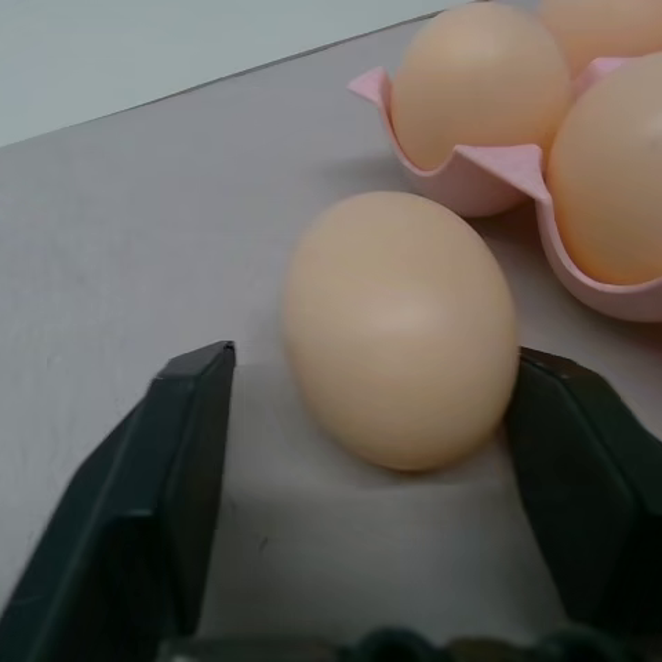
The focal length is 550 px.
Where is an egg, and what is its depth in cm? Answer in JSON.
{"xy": [399, 320], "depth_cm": 7.9}
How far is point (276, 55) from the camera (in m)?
0.196
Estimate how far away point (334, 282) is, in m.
0.084
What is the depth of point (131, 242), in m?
0.134
